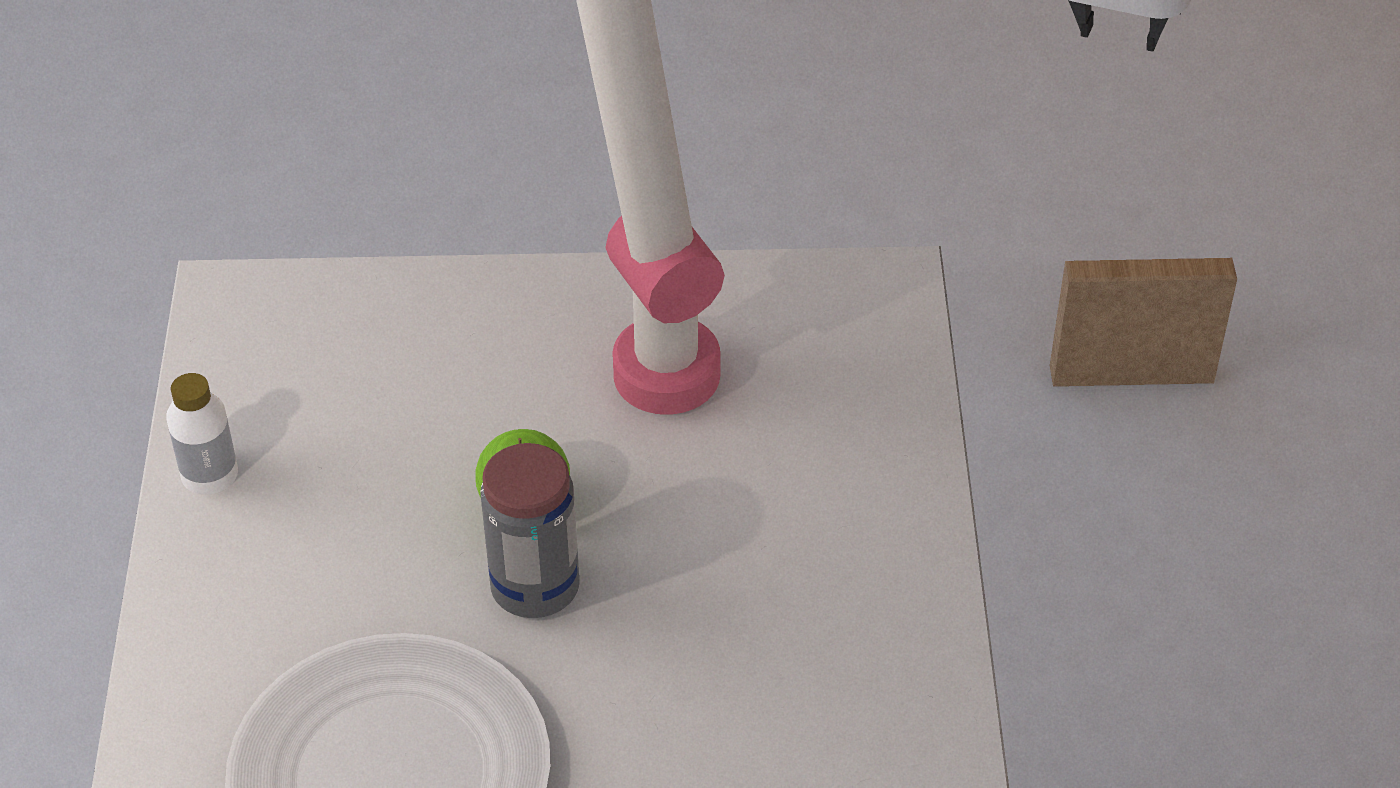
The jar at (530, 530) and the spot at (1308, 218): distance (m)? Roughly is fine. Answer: roughly 2.0 meters
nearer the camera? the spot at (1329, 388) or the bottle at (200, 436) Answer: the bottle at (200, 436)
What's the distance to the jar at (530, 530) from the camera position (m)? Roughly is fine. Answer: roughly 1.9 meters
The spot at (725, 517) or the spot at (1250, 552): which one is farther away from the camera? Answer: the spot at (1250, 552)
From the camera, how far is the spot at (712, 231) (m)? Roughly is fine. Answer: roughly 3.5 meters
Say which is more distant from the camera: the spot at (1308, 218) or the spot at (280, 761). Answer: the spot at (1308, 218)
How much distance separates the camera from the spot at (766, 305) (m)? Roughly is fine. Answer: roughly 2.2 meters
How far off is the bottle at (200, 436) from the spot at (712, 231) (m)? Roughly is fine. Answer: roughly 1.6 meters
